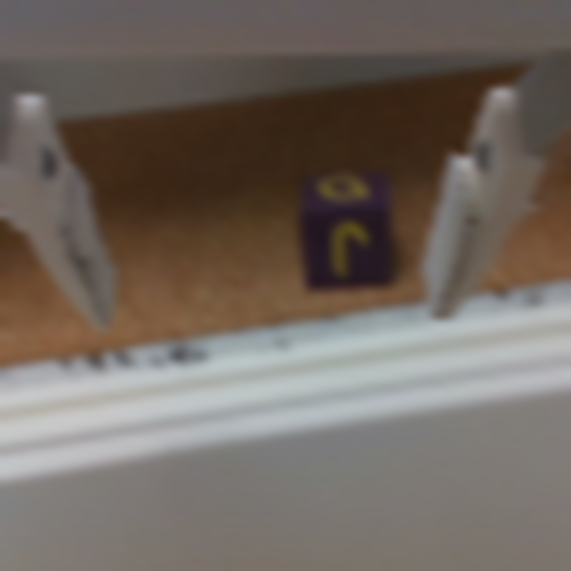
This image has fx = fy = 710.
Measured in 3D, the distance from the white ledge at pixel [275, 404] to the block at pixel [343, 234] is 3in.
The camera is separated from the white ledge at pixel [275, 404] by 10in.
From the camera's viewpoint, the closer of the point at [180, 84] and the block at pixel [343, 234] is the block at pixel [343, 234].
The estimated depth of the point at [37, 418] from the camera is 10in.
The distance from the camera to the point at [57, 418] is 10in.
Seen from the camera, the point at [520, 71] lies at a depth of 21in.
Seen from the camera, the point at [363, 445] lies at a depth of 9in.
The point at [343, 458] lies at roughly 9in from the camera.
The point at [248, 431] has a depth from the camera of 9in.
